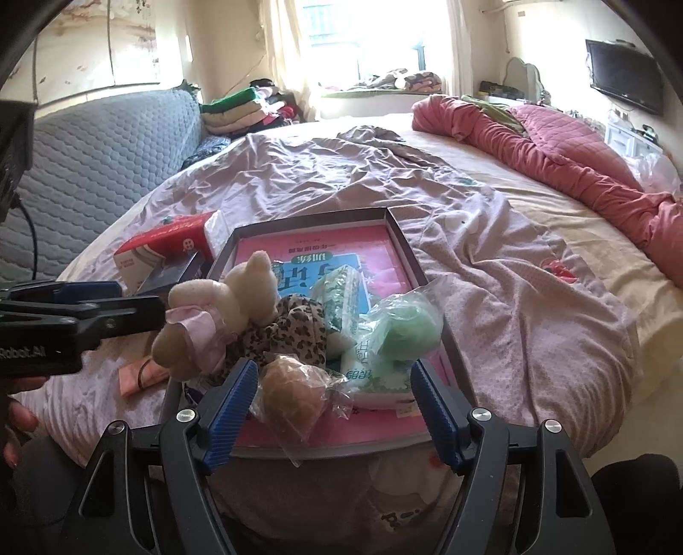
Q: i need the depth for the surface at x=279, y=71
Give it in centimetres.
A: In camera coordinates, the surface at x=279, y=71 has a depth of 189.4 cm.
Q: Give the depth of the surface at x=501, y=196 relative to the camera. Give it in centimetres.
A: The surface at x=501, y=196 appears at a camera distance of 37.4 cm.
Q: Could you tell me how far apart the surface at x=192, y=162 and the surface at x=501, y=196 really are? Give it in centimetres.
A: The segment joining the surface at x=192, y=162 and the surface at x=501, y=196 has a length of 143.6 cm.
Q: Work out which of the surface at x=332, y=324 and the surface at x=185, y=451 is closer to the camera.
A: For the surface at x=332, y=324 versus the surface at x=185, y=451, closer to the camera is the surface at x=185, y=451.
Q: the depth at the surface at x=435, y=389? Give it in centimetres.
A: In this image, the depth of the surface at x=435, y=389 is roughly 8.8 cm.
